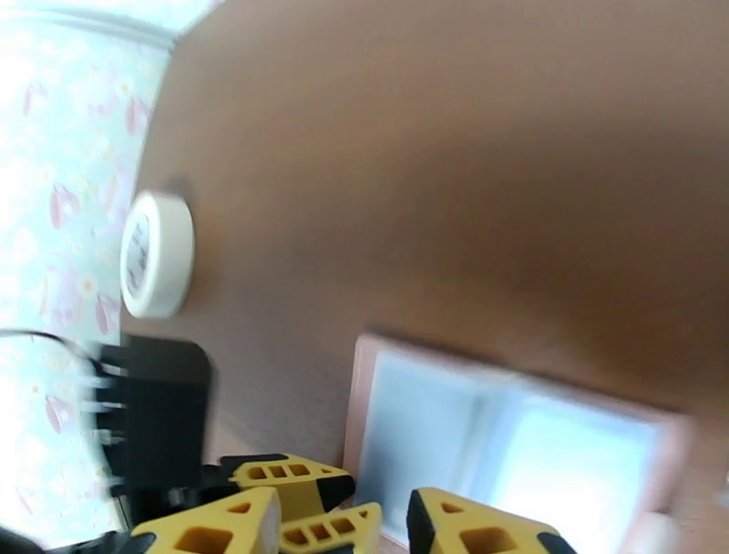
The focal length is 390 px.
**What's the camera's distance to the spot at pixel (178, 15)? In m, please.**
0.391 metres

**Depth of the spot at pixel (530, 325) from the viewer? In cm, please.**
14.5 centimetres

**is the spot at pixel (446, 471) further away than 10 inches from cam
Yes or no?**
no

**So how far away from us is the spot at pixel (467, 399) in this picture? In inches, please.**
6.1 inches

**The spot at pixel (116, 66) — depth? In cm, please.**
40.5 centimetres

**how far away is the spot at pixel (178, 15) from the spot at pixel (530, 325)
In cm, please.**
60.6 centimetres

